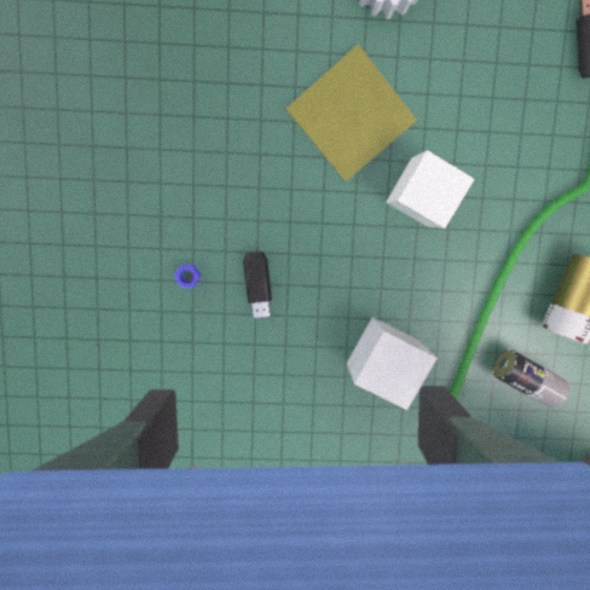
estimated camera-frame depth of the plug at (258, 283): 12.8 in
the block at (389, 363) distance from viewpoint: 11.9 in
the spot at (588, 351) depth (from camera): 13.6 in
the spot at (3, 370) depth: 13.6 in
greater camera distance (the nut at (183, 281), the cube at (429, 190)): the nut
